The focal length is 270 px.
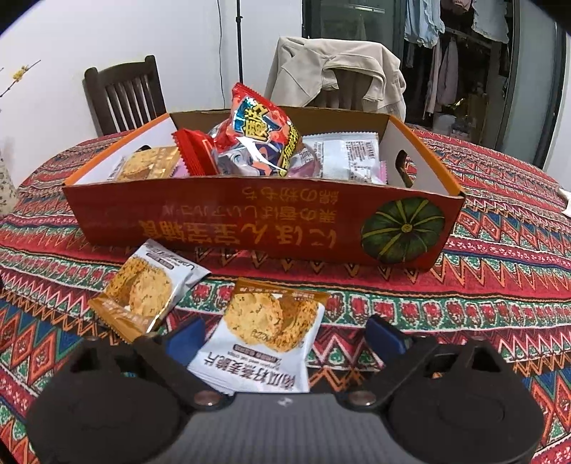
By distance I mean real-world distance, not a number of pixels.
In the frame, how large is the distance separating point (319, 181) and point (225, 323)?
0.100 meters

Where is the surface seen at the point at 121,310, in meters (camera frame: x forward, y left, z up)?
(0.152, 0.111, -0.035)

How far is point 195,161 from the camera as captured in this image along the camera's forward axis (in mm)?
171

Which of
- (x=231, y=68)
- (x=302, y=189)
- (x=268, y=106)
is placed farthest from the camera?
(x=231, y=68)

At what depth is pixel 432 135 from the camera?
46.8cm

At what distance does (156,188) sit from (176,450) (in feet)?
0.544

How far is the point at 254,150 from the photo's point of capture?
0.686ft

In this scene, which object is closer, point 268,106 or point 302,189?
point 302,189

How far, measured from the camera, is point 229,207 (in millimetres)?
169

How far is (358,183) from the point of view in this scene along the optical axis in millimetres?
147

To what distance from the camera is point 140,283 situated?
0.165 meters

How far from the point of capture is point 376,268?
19.3 centimetres

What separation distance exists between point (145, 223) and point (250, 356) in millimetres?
137

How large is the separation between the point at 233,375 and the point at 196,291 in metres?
0.081

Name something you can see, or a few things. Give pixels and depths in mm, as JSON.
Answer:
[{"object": "patterned tablecloth", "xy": [500, 250], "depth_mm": 208}, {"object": "white-and-orange oat cracker packet", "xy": [266, 336], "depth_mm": 143}, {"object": "orange cardboard box", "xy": [250, 221], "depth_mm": 177}]

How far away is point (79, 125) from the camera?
55.5 centimetres

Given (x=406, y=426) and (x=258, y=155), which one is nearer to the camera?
(x=406, y=426)

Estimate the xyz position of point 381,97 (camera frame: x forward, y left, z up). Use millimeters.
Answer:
(845, -370, 626)
